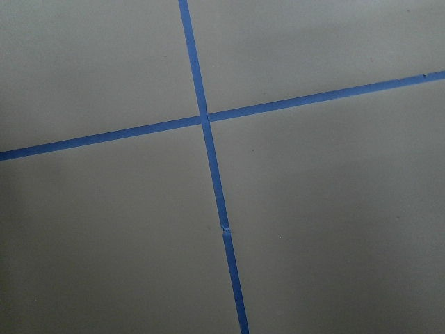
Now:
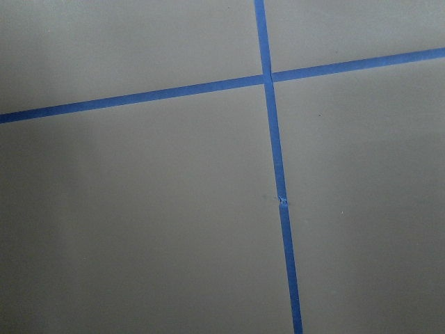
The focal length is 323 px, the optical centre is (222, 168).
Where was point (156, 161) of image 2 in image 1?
[103, 200]
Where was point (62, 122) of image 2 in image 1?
[8, 168]
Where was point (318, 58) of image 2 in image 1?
[248, 99]
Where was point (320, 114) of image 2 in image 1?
[253, 149]
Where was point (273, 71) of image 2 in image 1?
[209, 112]
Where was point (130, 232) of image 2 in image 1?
[80, 271]
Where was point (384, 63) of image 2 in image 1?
[306, 102]
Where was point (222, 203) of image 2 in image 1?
[169, 236]
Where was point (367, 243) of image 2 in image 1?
[305, 264]
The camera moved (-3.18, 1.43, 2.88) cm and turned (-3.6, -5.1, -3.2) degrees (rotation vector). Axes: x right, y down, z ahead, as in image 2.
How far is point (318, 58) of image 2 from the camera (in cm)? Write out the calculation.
Same point in image 1: (248, 99)
Lens distortion: small
Without the rotation = (248, 99) rotated by (3.6, 5.1, 3.2) degrees = (282, 79)
Shift in x = 282 - 318 = -36 px
Pixels from centre = 282 - 222 = 60 px
Depth = (focal length * move right - pixels from centre * move ahead) / shift = (323 * (-3.18) - 60 * 2.88) / (-36) = (-1027.14 - 172.8) / (-36) = -1199.94 / (-36) = 33.3 cm
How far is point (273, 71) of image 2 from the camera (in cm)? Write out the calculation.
Same point in image 1: (209, 112)
Lens distortion: small
Without the rotation = (209, 112) rotated by (3.6, 5.1, 3.2) degrees = (242, 91)
Shift in x = 242 - 273 = -31 px
Pixels from centre = 242 - 222 = 20 px
Depth = (focal length * move right - pixels from centre * move ahead) / shift = (323 * (-3.18) - 20 * 2.88) / (-31) = (-1027.14 - 57.6) / (-31) = -1084.74 / (-31) = 35.0 cm
